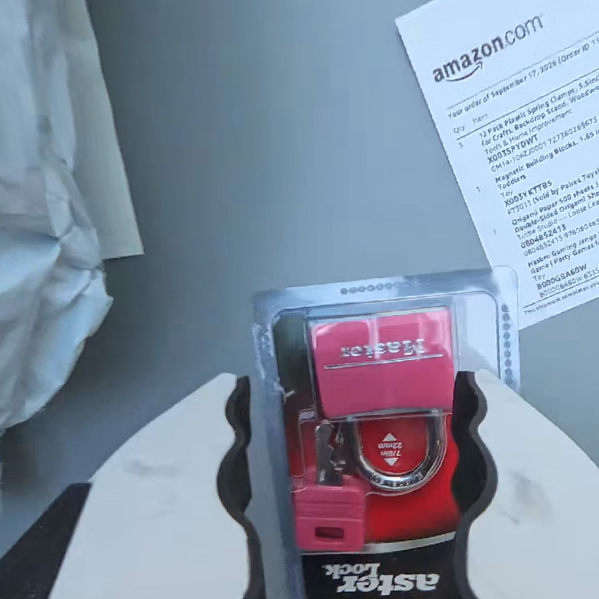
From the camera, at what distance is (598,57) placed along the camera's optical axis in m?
0.172

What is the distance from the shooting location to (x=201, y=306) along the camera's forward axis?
0.653 ft

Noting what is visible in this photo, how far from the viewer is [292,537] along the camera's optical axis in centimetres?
19.0

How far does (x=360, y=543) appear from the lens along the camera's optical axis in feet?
0.566

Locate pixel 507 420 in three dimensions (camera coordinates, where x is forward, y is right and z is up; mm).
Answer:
(102, 42, -25)

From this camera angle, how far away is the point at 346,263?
18.8 cm

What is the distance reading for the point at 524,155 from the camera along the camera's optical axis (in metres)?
0.176

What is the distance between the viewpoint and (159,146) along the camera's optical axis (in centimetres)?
20.3

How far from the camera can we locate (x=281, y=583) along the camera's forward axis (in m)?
0.192

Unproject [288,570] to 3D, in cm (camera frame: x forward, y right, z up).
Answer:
(19.1, -0.4, -10.4)

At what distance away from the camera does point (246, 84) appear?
0.643ft
